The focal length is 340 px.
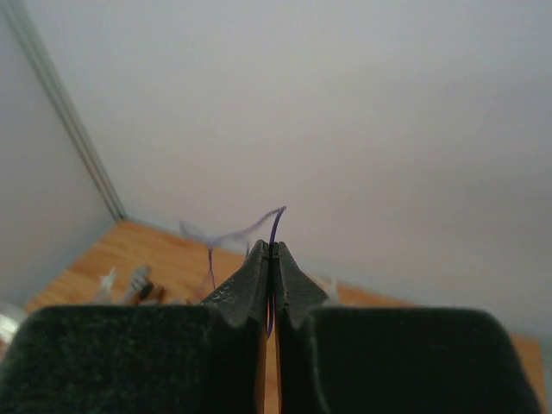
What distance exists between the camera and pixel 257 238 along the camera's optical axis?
856 millimetres

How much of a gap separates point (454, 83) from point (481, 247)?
1.000ft

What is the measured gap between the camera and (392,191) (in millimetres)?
604

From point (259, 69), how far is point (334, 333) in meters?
0.59

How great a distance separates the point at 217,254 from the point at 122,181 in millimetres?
362

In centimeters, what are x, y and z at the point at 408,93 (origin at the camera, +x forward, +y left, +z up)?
(49.1, -19.9, 16.4)

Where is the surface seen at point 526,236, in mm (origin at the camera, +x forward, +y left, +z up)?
(548, -418, -53)

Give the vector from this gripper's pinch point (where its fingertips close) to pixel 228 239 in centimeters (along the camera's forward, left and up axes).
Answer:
(76.5, 11.5, -7.5)

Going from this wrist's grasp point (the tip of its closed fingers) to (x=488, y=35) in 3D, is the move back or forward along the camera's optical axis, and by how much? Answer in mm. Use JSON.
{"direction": "forward", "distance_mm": 261}

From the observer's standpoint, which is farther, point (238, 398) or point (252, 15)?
point (252, 15)

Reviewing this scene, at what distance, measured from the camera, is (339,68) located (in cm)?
51.4

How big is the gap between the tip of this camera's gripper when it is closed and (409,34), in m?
0.43

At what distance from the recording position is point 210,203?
0.86m

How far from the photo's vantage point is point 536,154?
468 mm

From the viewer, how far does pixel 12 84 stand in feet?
2.51

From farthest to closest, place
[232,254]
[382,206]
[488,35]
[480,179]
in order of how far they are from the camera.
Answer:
[232,254] → [382,206] → [480,179] → [488,35]

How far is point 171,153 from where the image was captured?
810 millimetres

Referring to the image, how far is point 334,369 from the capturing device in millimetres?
30

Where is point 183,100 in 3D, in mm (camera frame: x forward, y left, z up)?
(692, 187, 216)

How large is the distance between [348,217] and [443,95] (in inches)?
11.56

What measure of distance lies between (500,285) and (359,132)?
40.2 cm

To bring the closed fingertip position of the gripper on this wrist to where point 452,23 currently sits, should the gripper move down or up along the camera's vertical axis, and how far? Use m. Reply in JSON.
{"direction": "up", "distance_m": 0.248}

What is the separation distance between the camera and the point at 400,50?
463 mm

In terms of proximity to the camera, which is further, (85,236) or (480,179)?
(85,236)

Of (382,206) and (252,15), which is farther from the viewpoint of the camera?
(382,206)

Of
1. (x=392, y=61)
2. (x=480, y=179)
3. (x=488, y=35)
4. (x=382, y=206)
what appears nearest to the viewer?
(x=488, y=35)

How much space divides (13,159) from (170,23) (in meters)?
0.53
